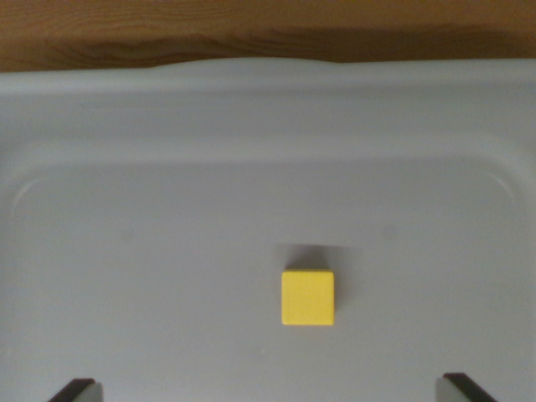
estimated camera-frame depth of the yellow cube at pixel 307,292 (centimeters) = 43.1
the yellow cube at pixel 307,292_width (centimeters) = 4.4
